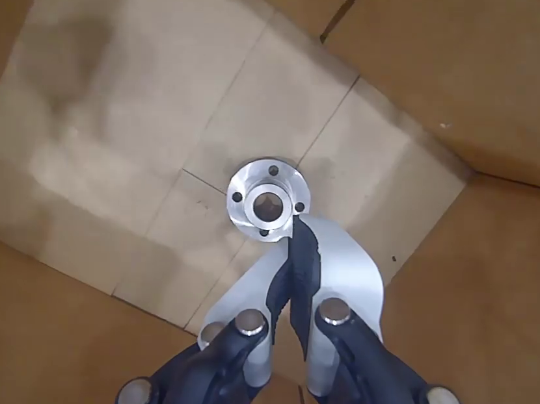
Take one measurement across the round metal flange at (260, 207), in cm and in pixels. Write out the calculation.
Actual size ≈ 5.4 cm
Edges: (242, 231), (292, 166)
Apparent size = √((292 - 242)² + (231 - 166)²) = 82 px
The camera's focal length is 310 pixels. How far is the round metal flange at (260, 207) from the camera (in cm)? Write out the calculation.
Distance from the camera = focal length × actual size / apparent size = 310 × 5.4 / 82 = 20.4 cm
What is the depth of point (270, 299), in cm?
10.0
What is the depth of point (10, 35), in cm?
16.0
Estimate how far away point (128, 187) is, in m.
0.198
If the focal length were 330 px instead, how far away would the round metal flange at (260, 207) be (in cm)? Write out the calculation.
Distance from the camera = focal length × actual size / apparent size = 330 × 5.4 / 82 = 21.7 cm
